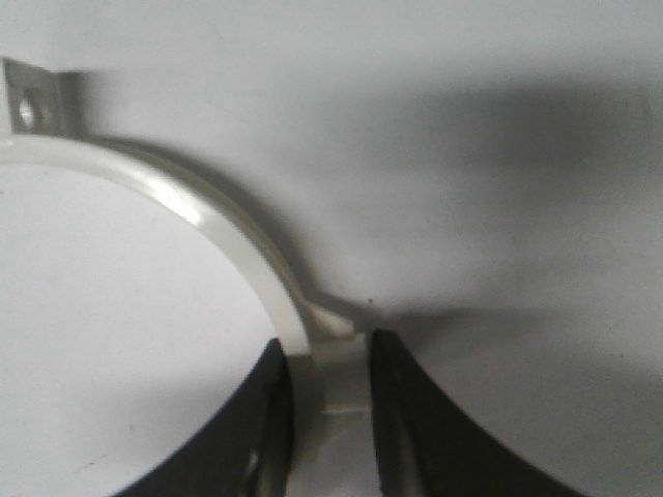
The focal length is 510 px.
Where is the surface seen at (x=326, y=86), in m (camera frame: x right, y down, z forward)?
(0.000, -0.037, 0.126)

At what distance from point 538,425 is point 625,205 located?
0.203ft

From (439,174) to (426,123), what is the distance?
1.3 centimetres

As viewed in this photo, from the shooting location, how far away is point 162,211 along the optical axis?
130 millimetres

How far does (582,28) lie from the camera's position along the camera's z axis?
12.5cm

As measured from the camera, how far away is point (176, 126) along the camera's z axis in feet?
0.416

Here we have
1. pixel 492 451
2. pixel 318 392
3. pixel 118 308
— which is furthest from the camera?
pixel 118 308

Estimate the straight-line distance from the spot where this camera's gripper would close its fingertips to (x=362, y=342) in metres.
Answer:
0.009

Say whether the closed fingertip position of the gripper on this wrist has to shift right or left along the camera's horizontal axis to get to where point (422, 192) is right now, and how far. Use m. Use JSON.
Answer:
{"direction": "right", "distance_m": 0.021}

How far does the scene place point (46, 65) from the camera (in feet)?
0.410

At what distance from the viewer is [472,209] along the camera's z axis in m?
0.131

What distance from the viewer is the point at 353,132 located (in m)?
0.128

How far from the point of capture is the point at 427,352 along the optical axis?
5.31 inches

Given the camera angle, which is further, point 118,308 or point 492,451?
point 118,308

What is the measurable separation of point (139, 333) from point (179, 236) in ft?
0.092

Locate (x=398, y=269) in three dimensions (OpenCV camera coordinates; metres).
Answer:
(0.018, 0.009, 0.132)

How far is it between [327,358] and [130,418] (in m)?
0.060

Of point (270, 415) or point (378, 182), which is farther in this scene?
point (378, 182)

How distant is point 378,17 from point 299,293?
70 millimetres

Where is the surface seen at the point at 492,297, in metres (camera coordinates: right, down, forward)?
(0.043, 0.016, 0.133)

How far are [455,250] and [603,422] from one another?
0.204 feet

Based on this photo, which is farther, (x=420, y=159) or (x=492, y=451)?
(x=420, y=159)

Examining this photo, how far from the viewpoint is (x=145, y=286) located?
132 mm

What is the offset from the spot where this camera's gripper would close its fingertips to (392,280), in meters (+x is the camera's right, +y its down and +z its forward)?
(0.014, -0.021, 0.016)

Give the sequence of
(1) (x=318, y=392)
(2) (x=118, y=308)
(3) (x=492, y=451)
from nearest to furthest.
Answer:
(3) (x=492, y=451) < (1) (x=318, y=392) < (2) (x=118, y=308)

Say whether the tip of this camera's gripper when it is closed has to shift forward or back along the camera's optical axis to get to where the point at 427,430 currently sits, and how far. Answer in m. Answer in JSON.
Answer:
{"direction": "back", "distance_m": 0.041}

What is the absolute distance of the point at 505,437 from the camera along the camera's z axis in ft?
0.452
